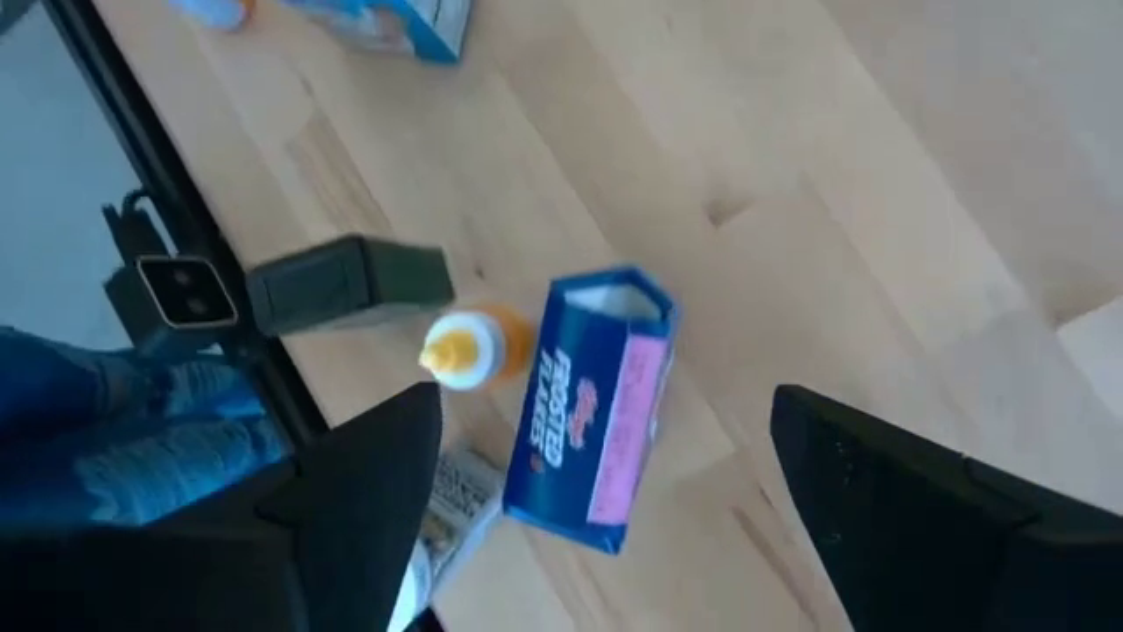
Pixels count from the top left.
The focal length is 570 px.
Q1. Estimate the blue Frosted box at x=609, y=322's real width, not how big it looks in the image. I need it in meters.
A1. 0.037 meters wide.

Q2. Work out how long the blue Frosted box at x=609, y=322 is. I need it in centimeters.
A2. That's around 7.8 centimeters.

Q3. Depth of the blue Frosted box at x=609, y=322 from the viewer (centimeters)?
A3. That's 15.5 centimeters.

